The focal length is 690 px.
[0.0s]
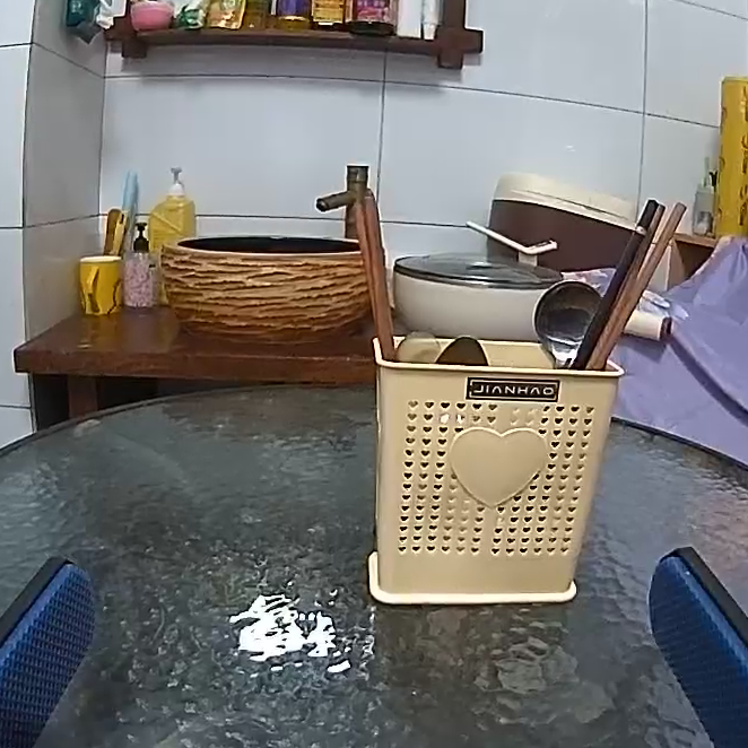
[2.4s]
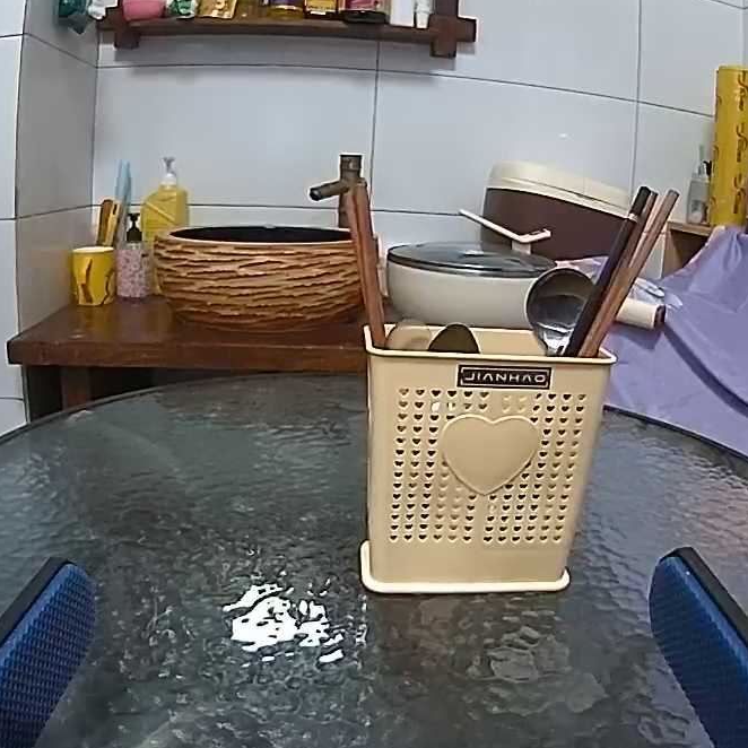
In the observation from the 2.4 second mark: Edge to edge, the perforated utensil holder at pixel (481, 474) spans 13.3 cm.
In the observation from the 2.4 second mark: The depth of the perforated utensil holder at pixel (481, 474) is 39.5 cm.
